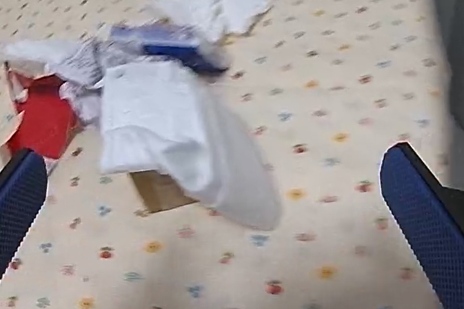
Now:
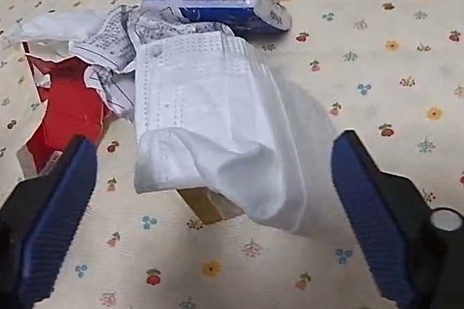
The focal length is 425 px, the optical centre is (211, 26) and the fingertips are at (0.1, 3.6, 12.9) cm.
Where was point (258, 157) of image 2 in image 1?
[192, 148]
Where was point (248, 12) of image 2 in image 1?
[195, 50]
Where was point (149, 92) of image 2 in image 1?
[113, 102]
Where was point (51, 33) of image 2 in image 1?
[30, 55]
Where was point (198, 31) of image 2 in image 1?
[154, 61]
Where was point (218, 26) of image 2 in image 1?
[170, 58]
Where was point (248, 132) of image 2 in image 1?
[186, 132]
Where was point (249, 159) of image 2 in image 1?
[185, 148]
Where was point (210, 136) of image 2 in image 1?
[158, 132]
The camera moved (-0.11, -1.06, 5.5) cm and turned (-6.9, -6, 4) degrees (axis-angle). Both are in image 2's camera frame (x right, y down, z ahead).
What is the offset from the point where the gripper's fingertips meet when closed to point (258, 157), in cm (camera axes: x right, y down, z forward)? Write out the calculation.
Match in image 1: (192, 148)
Lens distortion: small
With the camera's turn undone = (192, 148) rotated by (6.9, 6, -4) degrees = (243, 94)
Disparity in y = 94 - 157 = -63 px
Pixels from centre = 94 - 26 = 68 px
Depth = (focal length · move down - pixels from centre · move ahead) / disparity = (425 · (-1.06) - 68 · 5.5) / (-63) = (-450.5 - 374) / (-63) = -824.5 / (-63) = 13.1 cm
Right of the camera ≈ 1.5 cm
Down from the camera ≈ 4.2 cm
From the fingertips = (right, down, depth) - fingertips = (1.5, 4.2, 13.1) - (0.1, 3.6, 12.9) = (1.4, 0.6, 0.2) cm
Would the fingertips close on that exact spot? yes
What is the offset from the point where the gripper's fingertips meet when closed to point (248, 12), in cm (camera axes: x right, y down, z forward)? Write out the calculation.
Match in image 1: (195, 50)
Lens distortion: too large to triangulate
Depth ≈ 21.0 cm
Right of the camera = (x - centre x) · depth / focal length = (248 - 211) · 21.0 / 425 = 1.8 cm
Down from the camera = (y - centre y) · depth / focal length = (12 - 26) · 21.0 / 425 = -0.7 cm
From the fingertips = (right, down, depth) - fingertips = (1.8, -0.7, 21.0) - (0.1, 3.6, 12.9) = (1.7, -4.3, 8.1) cm
Would the fingertips close on that exact spot? no
